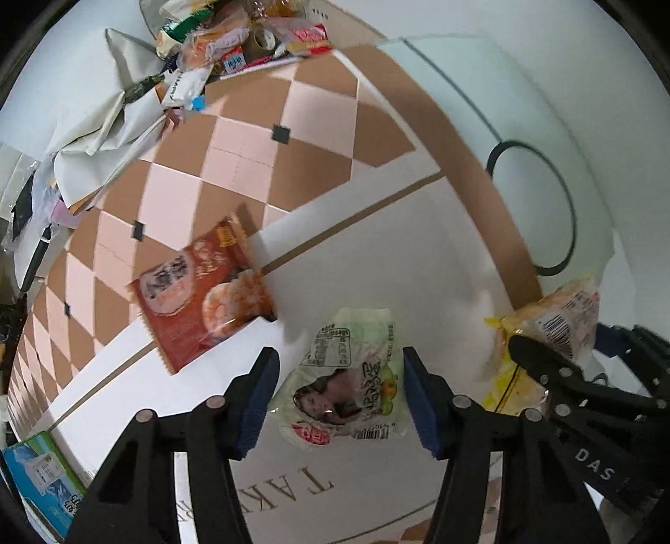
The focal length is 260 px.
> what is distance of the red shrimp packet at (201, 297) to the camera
12.5 centimeters
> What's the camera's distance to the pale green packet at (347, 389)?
10.0 centimeters
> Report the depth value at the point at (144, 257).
13.0 centimeters
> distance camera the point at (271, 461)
13.4 centimeters
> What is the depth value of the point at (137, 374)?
12.9 centimeters
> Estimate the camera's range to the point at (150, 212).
13.0 centimeters
